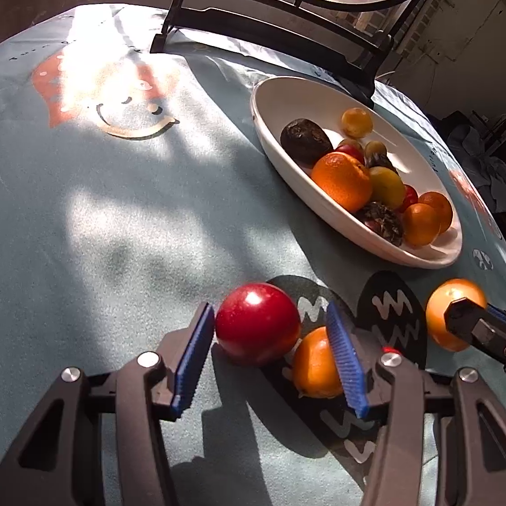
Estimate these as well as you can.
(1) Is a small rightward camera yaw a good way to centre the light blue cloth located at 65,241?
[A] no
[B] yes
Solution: A
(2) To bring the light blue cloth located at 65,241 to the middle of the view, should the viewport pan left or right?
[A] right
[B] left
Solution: B
